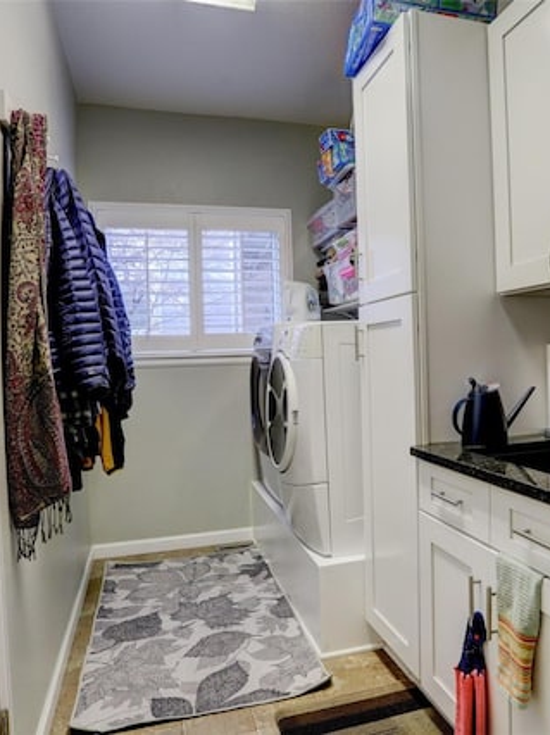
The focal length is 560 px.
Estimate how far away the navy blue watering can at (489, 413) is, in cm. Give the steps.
Endpoints: (453, 405), (526, 405)
Actual size: about 22.1 cm
Size in pixels = 526 - 453 = 73 px
Depth = focal length * actual size / size in pixels = 560 * 22.1 / 73 = 169.5 cm
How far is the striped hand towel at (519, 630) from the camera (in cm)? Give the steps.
Endpoints: (518, 563), (518, 704)
Actual size: about 32.5 cm
Size in pixels = 704 - 563 = 141 px
Depth = focal length * actual size / size in pixels = 560 * 32.5 / 141 = 129.1 cm
